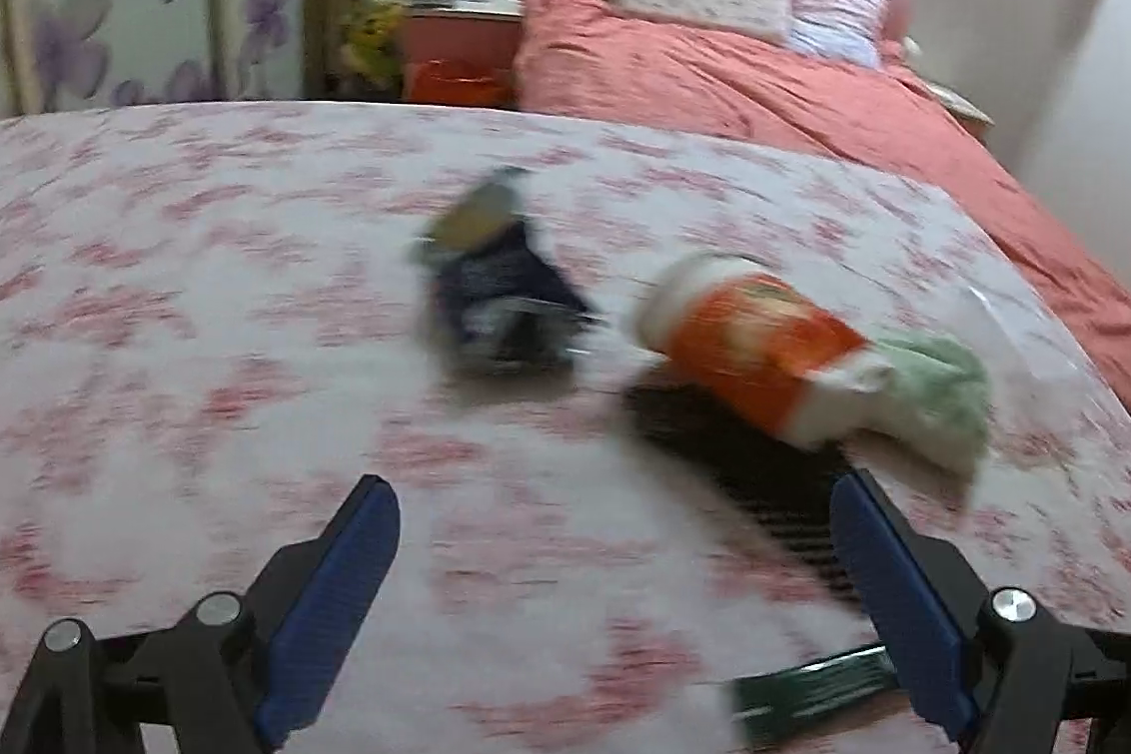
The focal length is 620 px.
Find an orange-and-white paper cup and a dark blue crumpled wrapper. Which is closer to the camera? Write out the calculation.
Orange-and-white paper cup: at (746, 347), depth ~ 21.1 cm
Dark blue crumpled wrapper: at (497, 296), depth ~ 24.5 cm
Depths: 21.1 < 24.5
Closer to the camera: orange-and-white paper cup
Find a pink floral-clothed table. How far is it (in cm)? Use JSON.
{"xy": [123, 373], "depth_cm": 19.2}
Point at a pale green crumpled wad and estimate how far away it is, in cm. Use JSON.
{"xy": [938, 397], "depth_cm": 23.6}
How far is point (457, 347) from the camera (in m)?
0.24
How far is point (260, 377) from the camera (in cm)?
21.0
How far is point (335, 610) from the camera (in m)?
0.08
